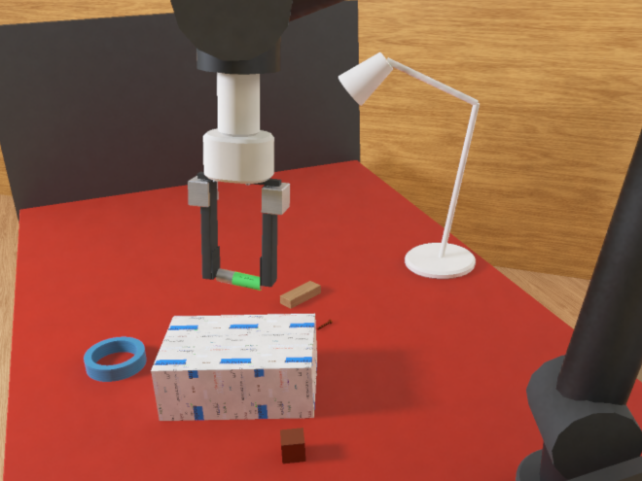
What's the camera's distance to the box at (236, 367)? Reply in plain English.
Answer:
Its depth is about 106 centimetres.
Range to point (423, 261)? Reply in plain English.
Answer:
Roughly 152 centimetres.
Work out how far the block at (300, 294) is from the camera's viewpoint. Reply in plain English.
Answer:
The depth is 141 centimetres.
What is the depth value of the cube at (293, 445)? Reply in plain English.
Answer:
Estimated at 100 centimetres.
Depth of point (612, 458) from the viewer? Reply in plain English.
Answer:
It's about 81 centimetres away.
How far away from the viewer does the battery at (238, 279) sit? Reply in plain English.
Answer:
I'd say 77 centimetres.
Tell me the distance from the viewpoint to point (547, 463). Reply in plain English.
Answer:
It's 88 centimetres away.
